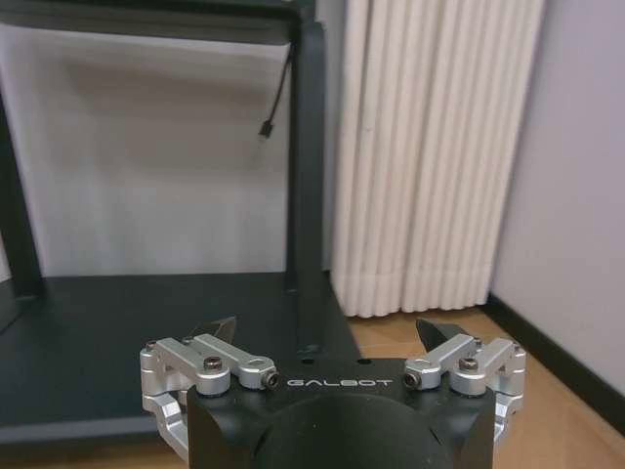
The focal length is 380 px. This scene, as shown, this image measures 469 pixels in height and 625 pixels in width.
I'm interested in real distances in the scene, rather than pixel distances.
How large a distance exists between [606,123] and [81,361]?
0.909 m

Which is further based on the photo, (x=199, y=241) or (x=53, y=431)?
(x=199, y=241)

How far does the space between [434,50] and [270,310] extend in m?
0.567

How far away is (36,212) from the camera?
78.9 cm

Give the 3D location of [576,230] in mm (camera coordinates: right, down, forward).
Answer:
(483, -13, 672)

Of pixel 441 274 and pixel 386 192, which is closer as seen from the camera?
pixel 386 192

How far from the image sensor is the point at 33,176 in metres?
0.763

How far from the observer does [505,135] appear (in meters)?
0.754

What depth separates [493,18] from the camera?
0.669 m

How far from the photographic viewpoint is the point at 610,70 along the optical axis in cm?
59.9

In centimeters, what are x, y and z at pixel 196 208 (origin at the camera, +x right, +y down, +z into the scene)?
(-24.5, -6.4, 84.8)

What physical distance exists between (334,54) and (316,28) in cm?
23.3

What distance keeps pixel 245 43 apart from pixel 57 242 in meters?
0.579

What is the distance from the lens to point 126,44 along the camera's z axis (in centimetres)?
70.9

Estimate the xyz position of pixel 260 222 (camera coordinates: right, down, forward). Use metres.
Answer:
(-0.108, -0.035, 0.885)

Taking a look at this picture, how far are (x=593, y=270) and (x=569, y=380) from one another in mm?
215

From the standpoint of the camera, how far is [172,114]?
2.524 feet

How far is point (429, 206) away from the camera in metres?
0.780

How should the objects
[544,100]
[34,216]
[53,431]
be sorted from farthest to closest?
[34,216]
[544,100]
[53,431]

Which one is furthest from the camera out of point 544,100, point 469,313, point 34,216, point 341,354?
point 469,313

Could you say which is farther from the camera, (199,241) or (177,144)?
(199,241)

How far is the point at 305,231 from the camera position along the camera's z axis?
579mm

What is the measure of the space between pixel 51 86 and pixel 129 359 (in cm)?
53.5
